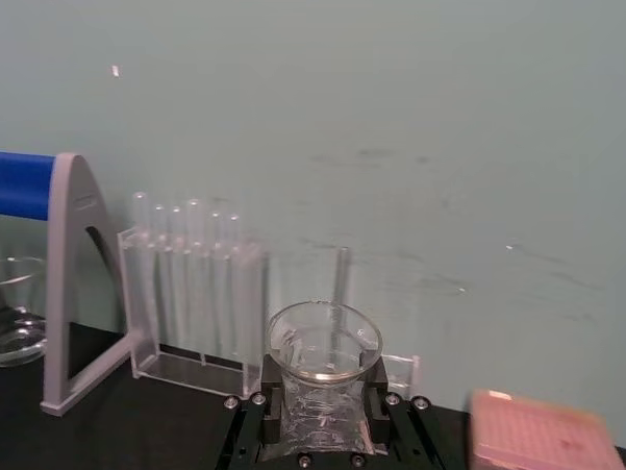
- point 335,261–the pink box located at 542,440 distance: 25.3 centimetres
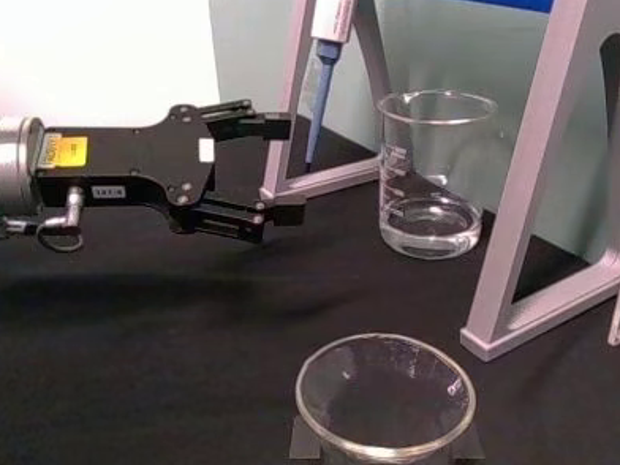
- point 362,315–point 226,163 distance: 33.4 centimetres
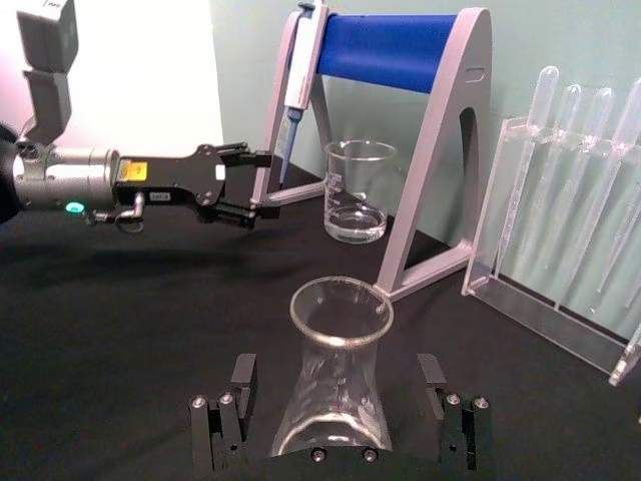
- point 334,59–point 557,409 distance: 41.3 centimetres
